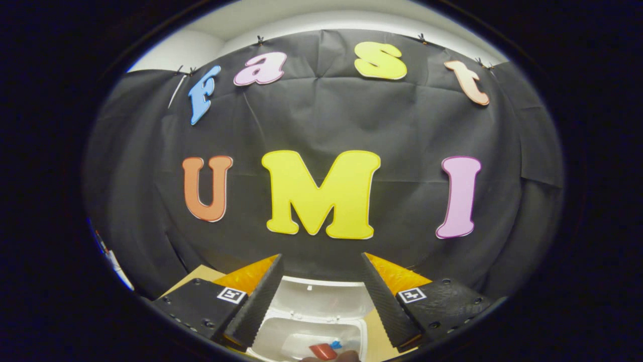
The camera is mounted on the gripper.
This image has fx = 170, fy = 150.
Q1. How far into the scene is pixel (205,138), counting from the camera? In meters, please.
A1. 0.480 meters

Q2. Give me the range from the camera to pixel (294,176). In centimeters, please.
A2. 44.7 centimeters

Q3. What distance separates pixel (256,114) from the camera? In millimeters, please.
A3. 441 millimeters

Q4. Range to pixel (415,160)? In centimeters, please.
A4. 38.6 centimeters

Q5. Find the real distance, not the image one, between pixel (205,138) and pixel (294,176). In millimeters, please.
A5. 415 millimeters

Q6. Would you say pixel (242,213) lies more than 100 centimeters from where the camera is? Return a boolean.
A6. False

